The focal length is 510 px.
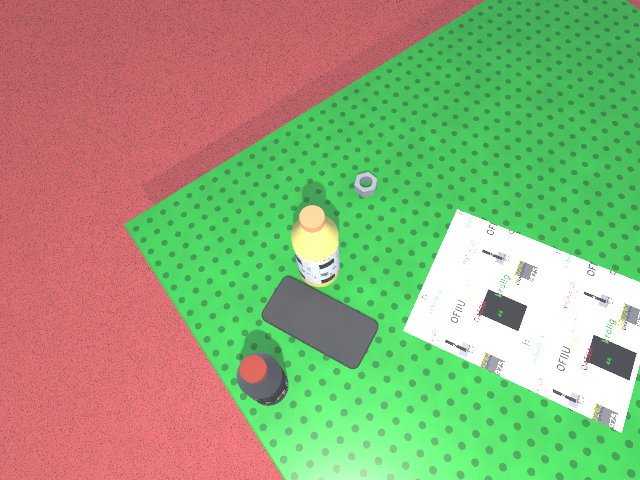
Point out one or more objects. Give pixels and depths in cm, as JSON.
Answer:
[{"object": "phone", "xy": [320, 322], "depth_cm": 71.3}, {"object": "bottle", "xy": [316, 247], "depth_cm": 62.6}, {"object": "nut", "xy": [362, 179], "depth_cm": 80.1}]

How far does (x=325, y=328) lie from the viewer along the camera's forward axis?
709 mm

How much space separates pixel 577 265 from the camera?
2.416 feet

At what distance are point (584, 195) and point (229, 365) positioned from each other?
58.6 cm

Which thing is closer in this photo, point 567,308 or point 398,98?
point 567,308

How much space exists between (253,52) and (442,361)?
1462 mm

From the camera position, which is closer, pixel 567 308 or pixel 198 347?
pixel 567 308

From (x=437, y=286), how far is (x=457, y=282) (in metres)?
0.030

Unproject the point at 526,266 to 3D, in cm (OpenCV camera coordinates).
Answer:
(29.9, 3.8, 74.0)

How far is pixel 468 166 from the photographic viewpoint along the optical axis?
2.664 feet

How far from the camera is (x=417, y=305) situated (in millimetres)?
724

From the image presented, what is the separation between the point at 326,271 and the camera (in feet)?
2.266

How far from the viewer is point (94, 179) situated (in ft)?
5.379

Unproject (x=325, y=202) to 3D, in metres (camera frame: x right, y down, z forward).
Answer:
(0.009, -0.059, 0.799)

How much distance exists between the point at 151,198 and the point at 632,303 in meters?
1.328

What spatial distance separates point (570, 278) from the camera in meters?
0.729

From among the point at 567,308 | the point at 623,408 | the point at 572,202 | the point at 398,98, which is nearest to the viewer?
the point at 623,408

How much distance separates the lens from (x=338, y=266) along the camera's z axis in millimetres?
723
